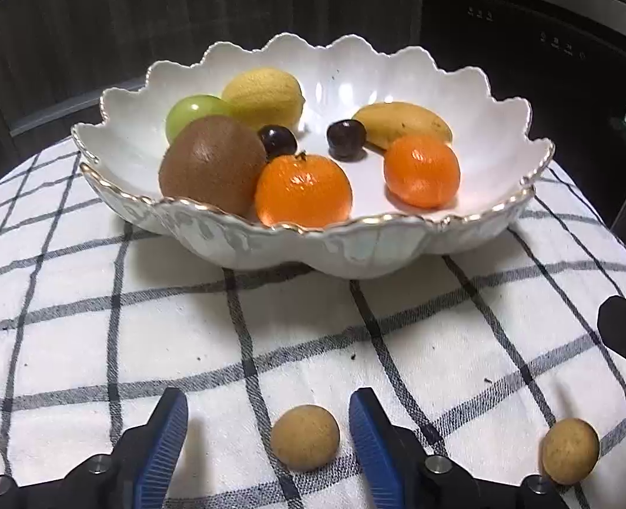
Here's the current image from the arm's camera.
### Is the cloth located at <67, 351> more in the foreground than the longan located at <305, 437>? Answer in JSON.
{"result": false}

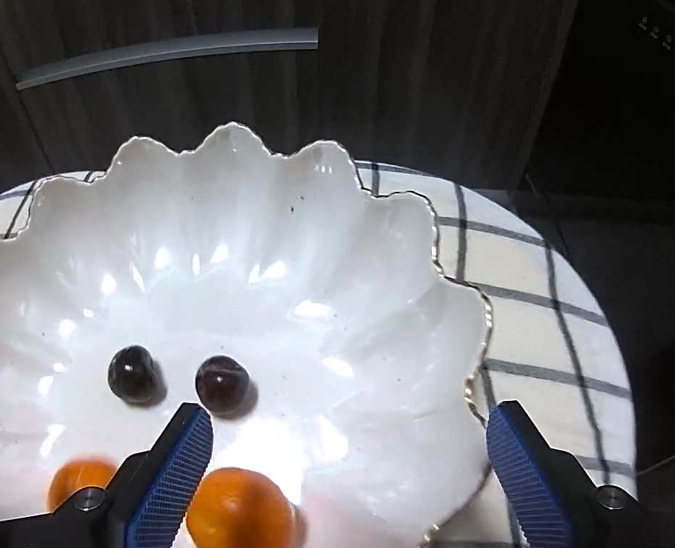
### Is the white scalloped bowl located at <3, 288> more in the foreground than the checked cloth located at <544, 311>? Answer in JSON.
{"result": true}

